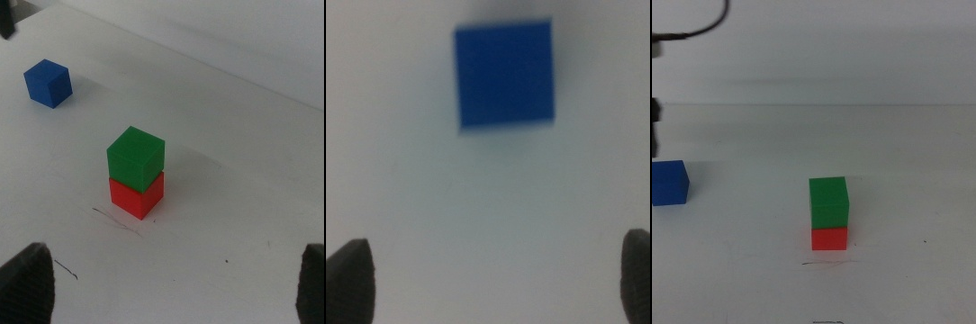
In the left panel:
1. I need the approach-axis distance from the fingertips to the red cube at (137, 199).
35.8 centimetres.
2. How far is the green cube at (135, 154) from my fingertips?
34.9 centimetres.
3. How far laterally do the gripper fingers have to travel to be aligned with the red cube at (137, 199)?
3.0 centimetres to the left.
